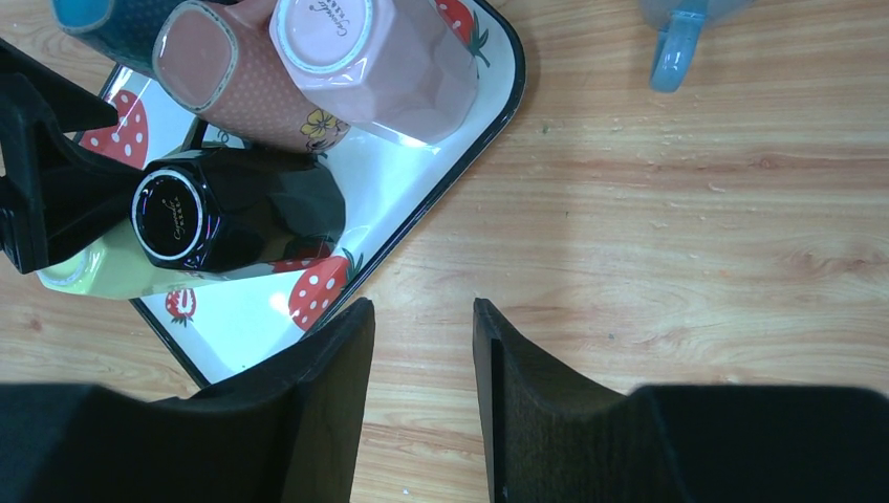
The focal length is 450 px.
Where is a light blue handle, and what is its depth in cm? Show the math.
Position in the image: (677, 37)
Opposite edges: (657, 45), (692, 57)
Apparent size = sqrt((692 - 657)**2 + (57 - 45)**2) = 37 px
Physical size ~ 1.6 cm
Depth = focal length * physical size / apparent size = 450 * 1.6 / 37 = 19.5 cm
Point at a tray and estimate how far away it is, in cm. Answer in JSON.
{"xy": [230, 322], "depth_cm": 36.4}
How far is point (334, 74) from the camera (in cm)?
19.5
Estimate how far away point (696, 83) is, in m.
0.25
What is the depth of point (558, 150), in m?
0.28
